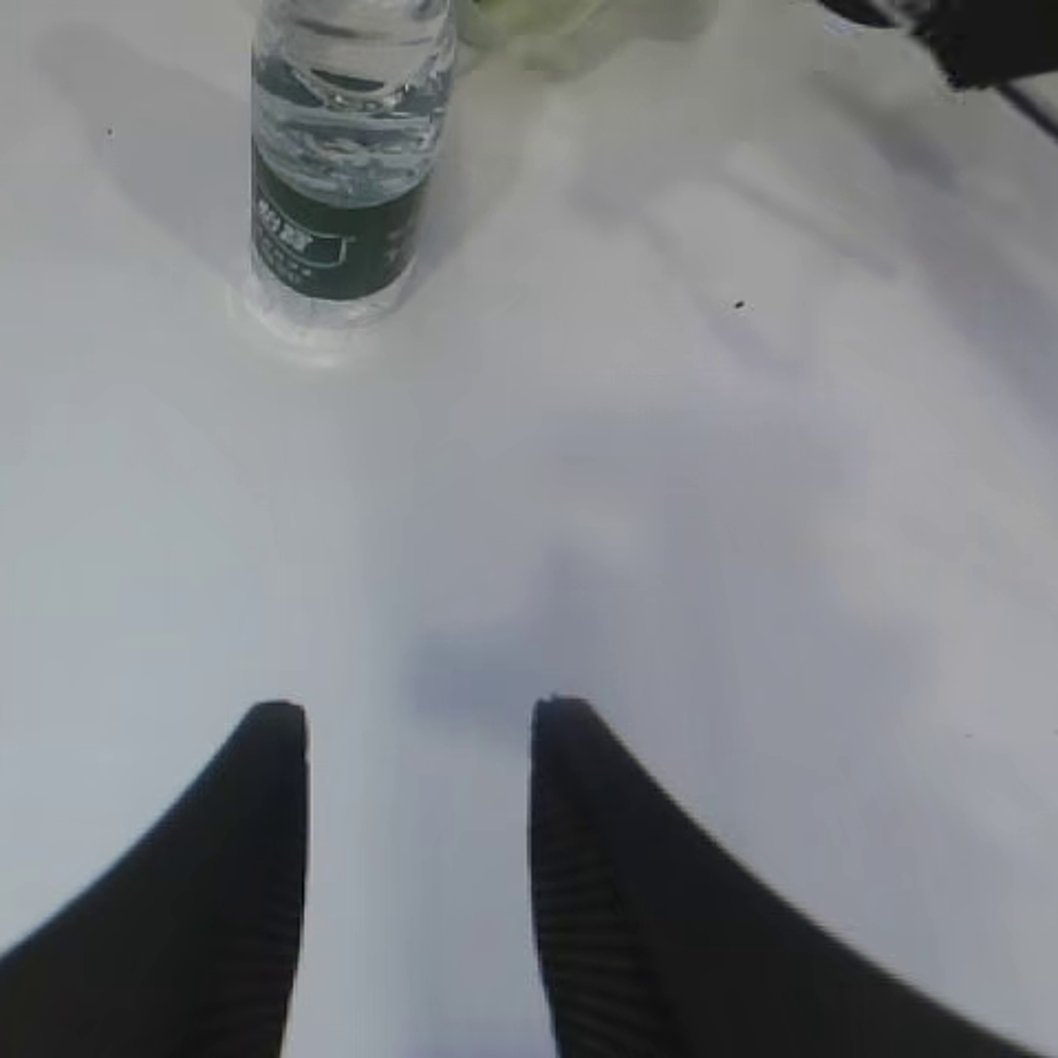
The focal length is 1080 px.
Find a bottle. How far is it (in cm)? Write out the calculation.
Location: (351, 155)
Endpoints: (252, 164), (435, 164)
Size in pixels = 435 − 252 = 183 px
True size ≈ 5.6 cm
Distance = focal length × true size / size in pixels = 1080 × 5.6 / 183 = 33.0 cm
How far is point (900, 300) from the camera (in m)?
0.443
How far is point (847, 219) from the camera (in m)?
0.454
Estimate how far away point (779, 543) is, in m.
0.397
